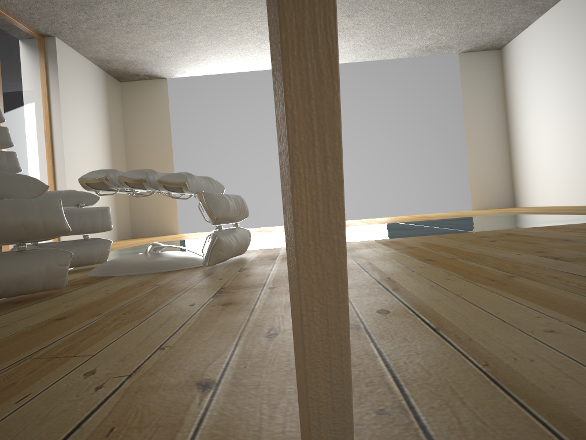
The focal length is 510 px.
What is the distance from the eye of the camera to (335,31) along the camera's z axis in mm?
280

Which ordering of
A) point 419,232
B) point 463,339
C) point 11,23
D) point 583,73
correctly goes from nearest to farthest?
point 463,339
point 419,232
point 11,23
point 583,73

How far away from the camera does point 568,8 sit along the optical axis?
5848 mm

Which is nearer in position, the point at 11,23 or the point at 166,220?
the point at 11,23

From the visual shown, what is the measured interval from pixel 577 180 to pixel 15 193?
6136 millimetres

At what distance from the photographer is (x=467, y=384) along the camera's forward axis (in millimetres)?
537

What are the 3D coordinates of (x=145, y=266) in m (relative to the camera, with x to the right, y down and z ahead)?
(-0.59, 0.19, 2.05)

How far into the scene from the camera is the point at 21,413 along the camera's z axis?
561mm

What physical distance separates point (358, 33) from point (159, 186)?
533cm

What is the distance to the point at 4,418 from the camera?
21.6 inches

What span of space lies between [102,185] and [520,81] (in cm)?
683

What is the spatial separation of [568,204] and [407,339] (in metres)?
6.42

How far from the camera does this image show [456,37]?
710 centimetres

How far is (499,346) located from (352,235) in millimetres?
2908

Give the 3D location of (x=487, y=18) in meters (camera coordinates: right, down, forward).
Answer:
(2.46, -2.56, 6.41)

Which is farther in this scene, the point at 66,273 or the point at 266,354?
the point at 66,273

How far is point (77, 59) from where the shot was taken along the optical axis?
6.45 metres

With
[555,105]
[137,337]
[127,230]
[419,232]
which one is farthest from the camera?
[127,230]

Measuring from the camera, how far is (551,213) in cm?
451

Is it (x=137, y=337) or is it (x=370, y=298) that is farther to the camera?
(x=370, y=298)

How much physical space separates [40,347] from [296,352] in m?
0.71

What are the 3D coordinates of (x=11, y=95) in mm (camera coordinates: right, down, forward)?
(-2848, -1256, 5144)

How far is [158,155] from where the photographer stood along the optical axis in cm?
799
